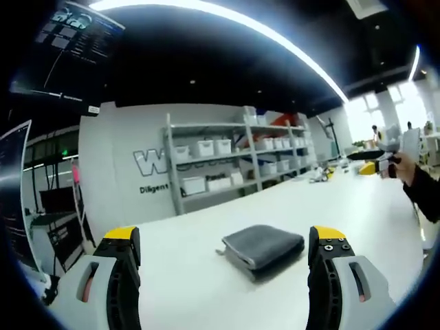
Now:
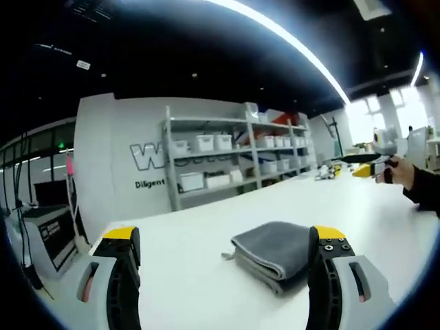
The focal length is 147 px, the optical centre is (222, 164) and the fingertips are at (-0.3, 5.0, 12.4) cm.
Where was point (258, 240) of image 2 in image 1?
[242, 240]
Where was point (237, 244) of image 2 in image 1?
[226, 243]
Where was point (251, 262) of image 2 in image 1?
[235, 256]
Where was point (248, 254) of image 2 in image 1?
[233, 250]
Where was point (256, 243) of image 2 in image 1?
[241, 242]
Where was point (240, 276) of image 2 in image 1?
[228, 267]
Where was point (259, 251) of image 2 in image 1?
[241, 248]
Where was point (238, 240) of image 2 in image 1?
[227, 240]
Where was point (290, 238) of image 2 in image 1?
[266, 238]
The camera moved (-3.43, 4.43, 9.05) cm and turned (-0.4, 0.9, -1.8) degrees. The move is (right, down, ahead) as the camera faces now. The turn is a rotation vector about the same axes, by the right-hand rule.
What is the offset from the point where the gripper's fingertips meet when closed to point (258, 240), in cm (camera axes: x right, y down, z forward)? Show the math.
In image 1: (242, 240)
Lens distortion: too large to triangulate
Depth by eye ≈ 27.2 cm
Right of the camera ≈ 7.6 cm
Down from the camera ≈ 16.0 cm
Offset = (right, down, depth) − fingertips = (7.6, 16.0, 27.2) − (-0.3, 5.0, 12.4) = (7.9, 11.0, 14.8) cm
Between the fingers? no
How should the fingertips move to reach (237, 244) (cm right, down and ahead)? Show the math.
In image 1: (226, 243)
Lens distortion: too large to triangulate
Depth by eye ≈ 28.3 cm
Right of the camera ≈ 3.2 cm
Down from the camera ≈ 17.2 cm
Offset = (right, down, depth) − fingertips = (3.2, 17.2, 28.3) − (-0.3, 5.0, 12.4) = (3.5, 12.2, 15.9) cm
Between the fingers? no
